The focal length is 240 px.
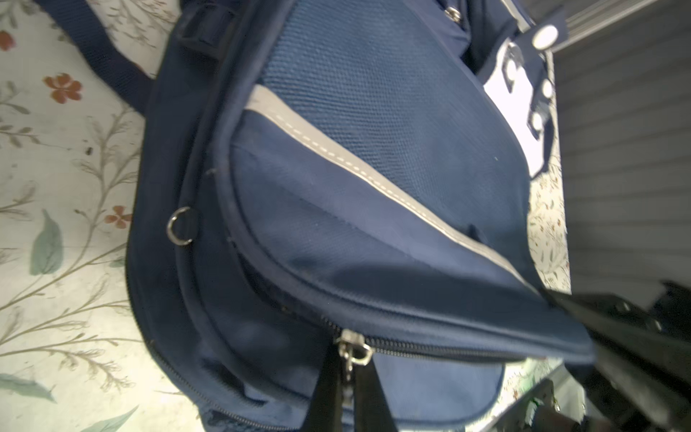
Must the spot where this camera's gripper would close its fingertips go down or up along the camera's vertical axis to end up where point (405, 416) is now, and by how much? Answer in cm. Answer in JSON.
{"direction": "down", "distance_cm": 3.9}

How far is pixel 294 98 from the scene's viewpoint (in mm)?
82

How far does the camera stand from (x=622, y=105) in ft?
1.789

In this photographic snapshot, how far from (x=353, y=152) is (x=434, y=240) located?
0.051 metres

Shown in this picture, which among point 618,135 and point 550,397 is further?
point 618,135

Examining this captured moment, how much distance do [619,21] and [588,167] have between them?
308 millimetres

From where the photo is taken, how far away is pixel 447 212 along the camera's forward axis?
13.0cm

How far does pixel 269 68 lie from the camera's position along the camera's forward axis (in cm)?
7.8

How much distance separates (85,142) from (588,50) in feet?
3.091

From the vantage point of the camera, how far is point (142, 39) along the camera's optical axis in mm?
171

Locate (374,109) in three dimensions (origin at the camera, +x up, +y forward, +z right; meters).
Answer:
(0.041, 0.101, 0.012)

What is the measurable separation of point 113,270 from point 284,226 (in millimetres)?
160

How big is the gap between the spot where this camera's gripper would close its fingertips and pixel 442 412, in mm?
80

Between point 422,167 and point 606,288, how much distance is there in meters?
0.750

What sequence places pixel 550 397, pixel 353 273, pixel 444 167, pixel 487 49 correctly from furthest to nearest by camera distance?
1. pixel 550 397
2. pixel 487 49
3. pixel 444 167
4. pixel 353 273

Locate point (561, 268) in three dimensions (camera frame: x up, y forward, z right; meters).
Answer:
(-0.112, 0.550, 0.492)

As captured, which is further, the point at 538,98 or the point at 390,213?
the point at 538,98

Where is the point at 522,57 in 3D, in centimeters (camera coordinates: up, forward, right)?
(13.3, 21.8, 16.0)

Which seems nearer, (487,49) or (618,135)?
(487,49)

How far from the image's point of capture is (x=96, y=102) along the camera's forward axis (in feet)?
0.515

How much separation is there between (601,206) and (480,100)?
2.223 feet

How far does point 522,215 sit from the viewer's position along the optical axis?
0.201 metres

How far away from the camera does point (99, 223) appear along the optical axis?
0.508ft

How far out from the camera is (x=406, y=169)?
11.1 centimetres

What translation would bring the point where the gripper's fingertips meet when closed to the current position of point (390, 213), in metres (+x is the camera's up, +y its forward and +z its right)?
(0.052, 0.001, 0.019)

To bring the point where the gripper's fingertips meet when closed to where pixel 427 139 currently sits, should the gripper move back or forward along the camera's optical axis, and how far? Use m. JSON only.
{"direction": "forward", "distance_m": 0.029}

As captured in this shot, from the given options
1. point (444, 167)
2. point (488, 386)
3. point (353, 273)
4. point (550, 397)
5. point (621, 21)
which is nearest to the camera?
point (353, 273)
